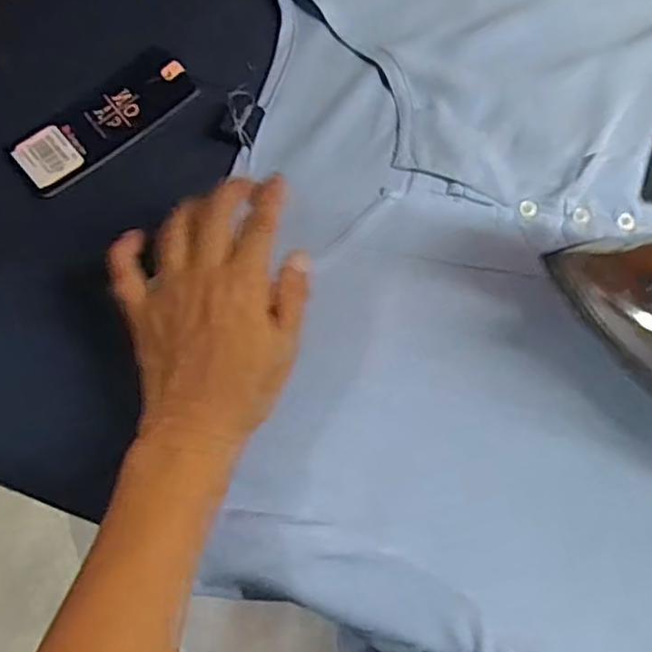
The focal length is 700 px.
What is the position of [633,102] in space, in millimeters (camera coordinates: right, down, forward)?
(194, -141, 441)

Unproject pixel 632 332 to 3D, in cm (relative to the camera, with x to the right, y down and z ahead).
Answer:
(15.8, 0.4, 36.0)

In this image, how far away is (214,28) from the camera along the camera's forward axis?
456 mm

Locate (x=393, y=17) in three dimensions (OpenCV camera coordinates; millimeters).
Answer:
(45, -204, 464)

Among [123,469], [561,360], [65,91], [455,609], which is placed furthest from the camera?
[65,91]

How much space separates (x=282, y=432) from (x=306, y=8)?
0.921ft

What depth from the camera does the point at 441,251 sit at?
1.370 feet

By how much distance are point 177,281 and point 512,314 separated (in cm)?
19.4

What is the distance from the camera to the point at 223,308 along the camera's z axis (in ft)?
1.095

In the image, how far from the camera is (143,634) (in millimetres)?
295

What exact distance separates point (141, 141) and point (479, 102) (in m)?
0.215

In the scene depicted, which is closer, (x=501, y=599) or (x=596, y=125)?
(x=501, y=599)

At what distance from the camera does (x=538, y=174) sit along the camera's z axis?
0.426m

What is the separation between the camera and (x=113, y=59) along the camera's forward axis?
45.7cm

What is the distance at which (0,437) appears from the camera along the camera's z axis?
42.6 centimetres

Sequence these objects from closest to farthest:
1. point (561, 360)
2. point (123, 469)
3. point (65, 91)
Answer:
point (123, 469), point (561, 360), point (65, 91)

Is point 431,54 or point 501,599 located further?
point 431,54

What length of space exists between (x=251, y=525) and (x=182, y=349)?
0.342 feet

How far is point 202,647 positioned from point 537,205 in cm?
73.9

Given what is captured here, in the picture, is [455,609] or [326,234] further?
[326,234]

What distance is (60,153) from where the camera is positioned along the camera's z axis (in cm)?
43.6

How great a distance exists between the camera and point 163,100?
0.449 meters

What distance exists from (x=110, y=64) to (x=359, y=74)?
0.162m
